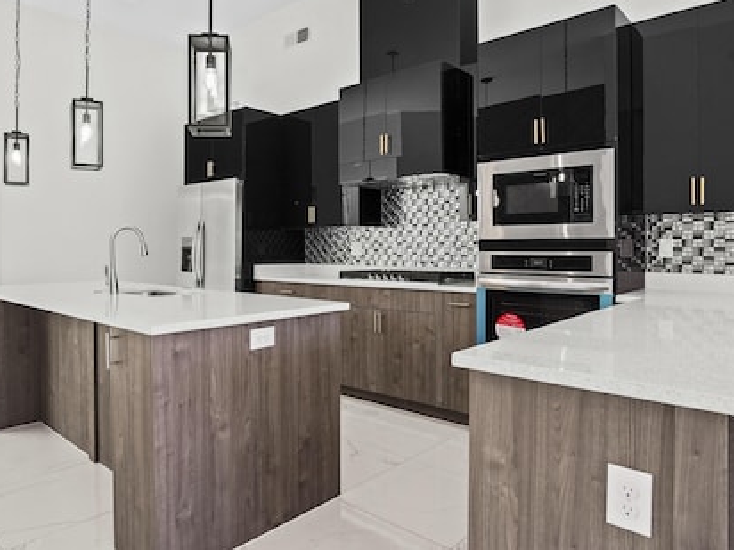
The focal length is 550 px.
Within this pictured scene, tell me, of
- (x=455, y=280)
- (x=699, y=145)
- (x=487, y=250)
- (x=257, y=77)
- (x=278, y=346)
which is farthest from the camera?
(x=257, y=77)

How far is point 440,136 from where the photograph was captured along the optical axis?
3.74 metres

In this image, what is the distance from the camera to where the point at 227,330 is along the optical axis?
2.11 m

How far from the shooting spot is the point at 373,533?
2322mm

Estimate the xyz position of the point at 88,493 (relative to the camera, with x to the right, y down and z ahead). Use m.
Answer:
(-1.34, 1.05, 2.57)

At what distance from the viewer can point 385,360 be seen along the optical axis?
395 centimetres

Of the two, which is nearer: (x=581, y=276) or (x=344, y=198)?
(x=581, y=276)

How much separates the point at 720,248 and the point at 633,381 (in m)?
2.58

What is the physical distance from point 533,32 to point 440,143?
0.87m

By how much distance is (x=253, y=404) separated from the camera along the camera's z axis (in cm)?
221

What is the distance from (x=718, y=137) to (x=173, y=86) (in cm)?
568

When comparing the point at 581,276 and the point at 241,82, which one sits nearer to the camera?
the point at 581,276

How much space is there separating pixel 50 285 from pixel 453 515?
284 centimetres

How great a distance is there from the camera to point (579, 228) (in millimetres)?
3109

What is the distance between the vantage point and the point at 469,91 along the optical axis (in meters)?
3.97

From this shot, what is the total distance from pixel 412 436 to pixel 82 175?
4.45 meters

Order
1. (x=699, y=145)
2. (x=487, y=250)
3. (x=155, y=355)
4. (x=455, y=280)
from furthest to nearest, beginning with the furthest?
(x=455, y=280), (x=487, y=250), (x=699, y=145), (x=155, y=355)

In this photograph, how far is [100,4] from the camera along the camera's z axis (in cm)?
516

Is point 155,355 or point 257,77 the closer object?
point 155,355

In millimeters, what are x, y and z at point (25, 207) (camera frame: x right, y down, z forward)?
(-3399, -673, 5171)

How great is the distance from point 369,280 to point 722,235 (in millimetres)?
2113

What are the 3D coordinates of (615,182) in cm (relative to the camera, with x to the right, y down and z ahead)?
(129, -49, 299)

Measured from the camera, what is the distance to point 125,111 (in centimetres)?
600
